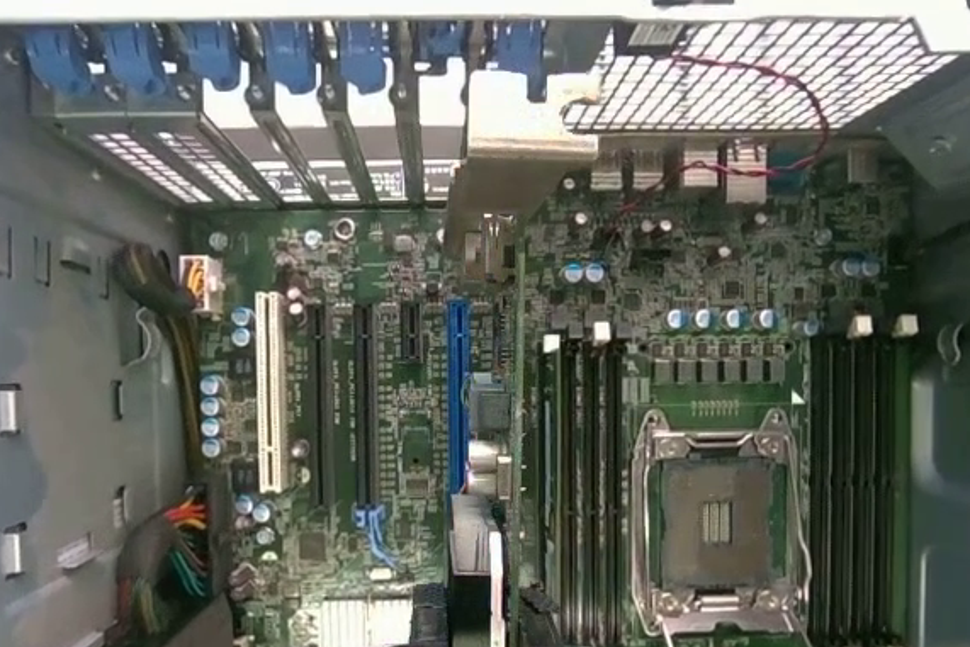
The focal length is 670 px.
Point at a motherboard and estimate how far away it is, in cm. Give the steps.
Position in the image: (666, 386)
Edges: (202, 435), (906, 449)
Size in pixels = √((906 - 202)² + (449 - 435)²) = 704 px
Actual size ≈ 31.5 cm
Depth = focal length × actual size / size in pixels = 670 × 31.5 / 704 = 30.0 cm
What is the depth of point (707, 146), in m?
0.269
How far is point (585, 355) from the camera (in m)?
0.297
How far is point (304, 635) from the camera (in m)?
0.301
